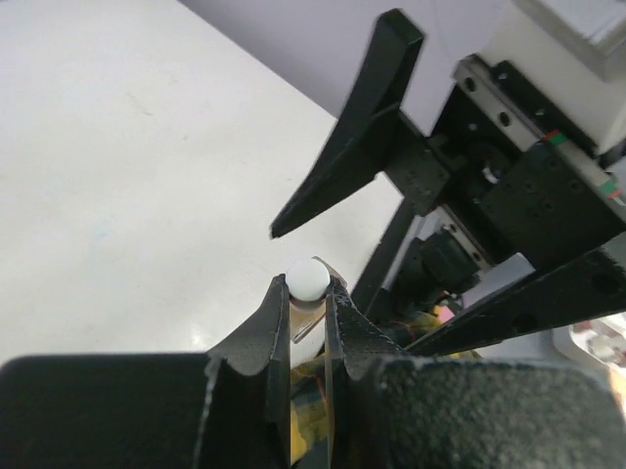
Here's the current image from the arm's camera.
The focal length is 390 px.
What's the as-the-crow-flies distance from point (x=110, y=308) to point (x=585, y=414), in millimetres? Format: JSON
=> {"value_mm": 463}
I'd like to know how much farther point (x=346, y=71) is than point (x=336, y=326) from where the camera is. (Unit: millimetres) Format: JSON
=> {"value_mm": 645}
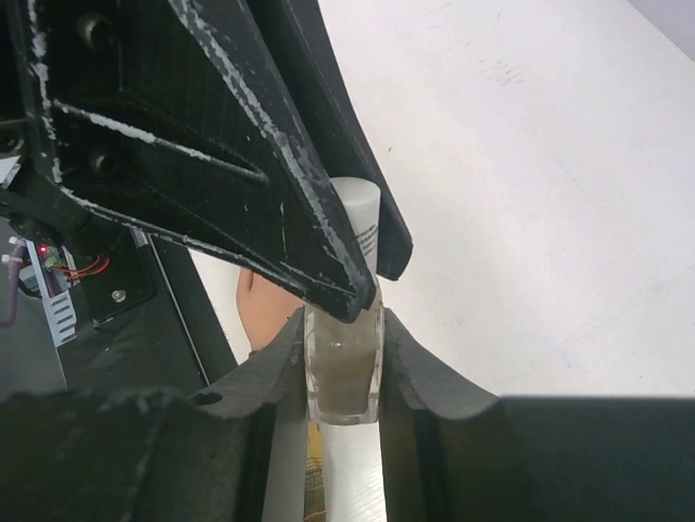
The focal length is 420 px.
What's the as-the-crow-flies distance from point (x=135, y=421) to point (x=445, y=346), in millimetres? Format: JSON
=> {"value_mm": 432}
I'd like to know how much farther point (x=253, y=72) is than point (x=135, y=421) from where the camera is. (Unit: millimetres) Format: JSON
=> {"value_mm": 49}
